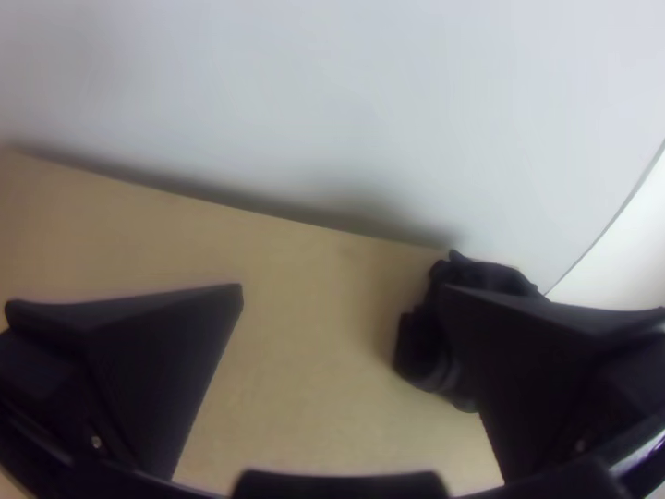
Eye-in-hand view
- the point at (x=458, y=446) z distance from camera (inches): 11.9
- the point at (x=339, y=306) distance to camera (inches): 16.0
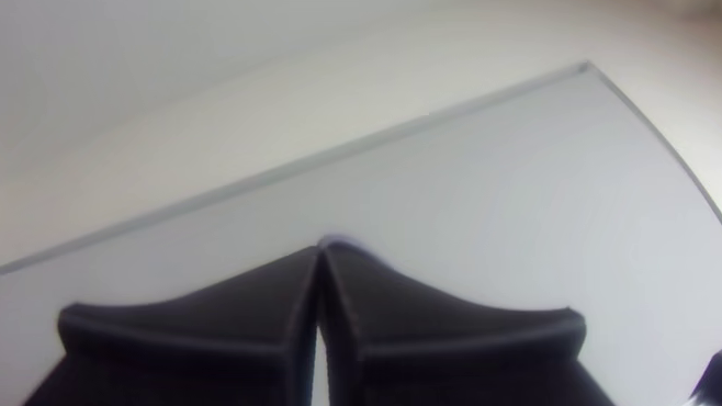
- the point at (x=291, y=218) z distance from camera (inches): 27.7
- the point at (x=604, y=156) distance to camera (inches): 26.1
